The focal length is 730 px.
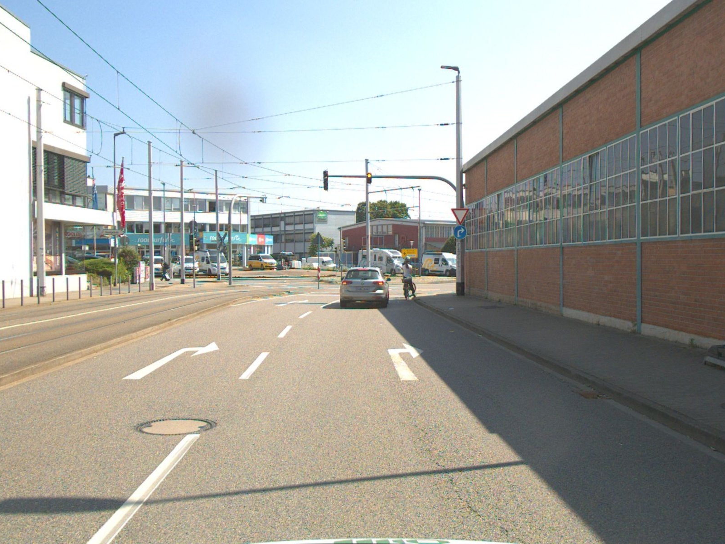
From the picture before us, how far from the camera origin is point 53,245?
37.9 metres

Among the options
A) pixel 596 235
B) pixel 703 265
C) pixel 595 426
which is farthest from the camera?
pixel 596 235

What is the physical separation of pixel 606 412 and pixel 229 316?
632 inches

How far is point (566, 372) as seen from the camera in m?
10.7

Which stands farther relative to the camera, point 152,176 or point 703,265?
point 152,176

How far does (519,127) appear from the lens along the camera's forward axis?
75.2ft

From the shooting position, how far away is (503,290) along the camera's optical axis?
26.2m

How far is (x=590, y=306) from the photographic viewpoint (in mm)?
17226

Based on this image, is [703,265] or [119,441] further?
[703,265]

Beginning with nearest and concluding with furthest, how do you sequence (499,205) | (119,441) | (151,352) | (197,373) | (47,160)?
(119,441) < (197,373) < (151,352) < (499,205) < (47,160)

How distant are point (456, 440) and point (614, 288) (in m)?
10.0

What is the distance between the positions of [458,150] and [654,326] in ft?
66.3

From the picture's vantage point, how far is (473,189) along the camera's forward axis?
106ft

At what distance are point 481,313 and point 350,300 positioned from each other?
24.0 feet

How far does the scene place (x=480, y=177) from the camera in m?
30.4

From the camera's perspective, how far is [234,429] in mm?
6935

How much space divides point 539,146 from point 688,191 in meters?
9.25

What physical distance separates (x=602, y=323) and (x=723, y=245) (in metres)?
5.33

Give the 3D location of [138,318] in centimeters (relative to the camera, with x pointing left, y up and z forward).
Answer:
(627, -124, 2039)

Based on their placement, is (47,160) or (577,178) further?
(47,160)

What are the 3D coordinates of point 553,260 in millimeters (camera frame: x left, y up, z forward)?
(-5226, 303, 20042)

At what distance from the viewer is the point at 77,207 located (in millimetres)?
38000

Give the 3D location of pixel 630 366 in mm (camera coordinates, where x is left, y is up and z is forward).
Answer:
(-3762, -1271, 10348)
